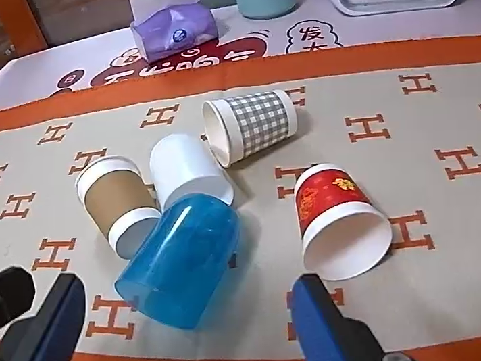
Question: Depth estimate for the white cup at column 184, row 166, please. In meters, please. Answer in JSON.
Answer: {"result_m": 0.381}

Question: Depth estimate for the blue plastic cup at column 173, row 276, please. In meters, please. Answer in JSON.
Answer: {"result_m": 0.296}

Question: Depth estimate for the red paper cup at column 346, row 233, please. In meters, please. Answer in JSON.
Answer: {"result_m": 0.302}

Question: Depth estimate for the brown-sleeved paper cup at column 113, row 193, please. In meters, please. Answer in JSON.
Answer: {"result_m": 0.375}

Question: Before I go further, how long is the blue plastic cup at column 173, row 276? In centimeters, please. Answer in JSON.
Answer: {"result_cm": 10.9}

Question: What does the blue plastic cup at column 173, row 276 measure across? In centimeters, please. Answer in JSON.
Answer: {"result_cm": 6.7}

